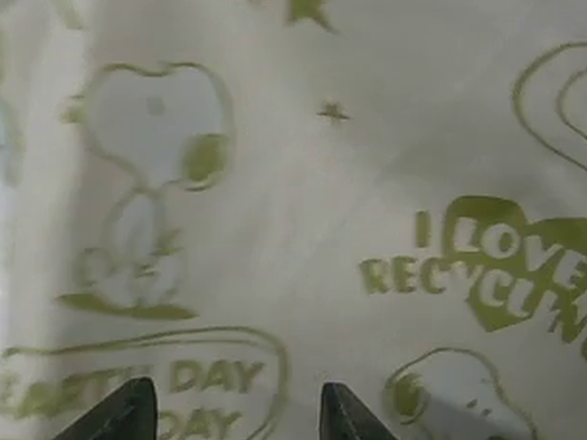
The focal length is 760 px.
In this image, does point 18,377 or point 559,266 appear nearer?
point 559,266

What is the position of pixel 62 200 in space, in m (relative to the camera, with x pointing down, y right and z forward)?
(-0.005, -0.058, 0.190)

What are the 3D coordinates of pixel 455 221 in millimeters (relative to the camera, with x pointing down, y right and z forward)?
(1, 36, 171)

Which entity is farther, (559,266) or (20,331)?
(20,331)

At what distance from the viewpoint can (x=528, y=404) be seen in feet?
0.562

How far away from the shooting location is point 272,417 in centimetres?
18.4

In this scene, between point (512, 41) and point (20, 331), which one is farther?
point (20, 331)

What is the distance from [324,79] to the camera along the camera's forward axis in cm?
17.6

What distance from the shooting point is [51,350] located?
191mm

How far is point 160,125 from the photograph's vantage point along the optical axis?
185 mm

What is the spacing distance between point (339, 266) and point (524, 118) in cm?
5.1

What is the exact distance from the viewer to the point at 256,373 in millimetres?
183

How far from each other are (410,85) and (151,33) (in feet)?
0.206

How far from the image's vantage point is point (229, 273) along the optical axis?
0.183 metres

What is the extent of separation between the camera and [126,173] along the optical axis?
0.186 metres

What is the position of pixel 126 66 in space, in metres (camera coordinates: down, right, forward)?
(-0.037, -0.041, 0.186)

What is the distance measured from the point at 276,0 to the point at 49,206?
76 mm

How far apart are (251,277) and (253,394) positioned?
2.9 centimetres

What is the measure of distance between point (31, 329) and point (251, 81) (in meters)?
0.085

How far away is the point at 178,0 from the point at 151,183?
0.043 metres

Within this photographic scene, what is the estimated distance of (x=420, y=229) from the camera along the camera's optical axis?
17.3cm
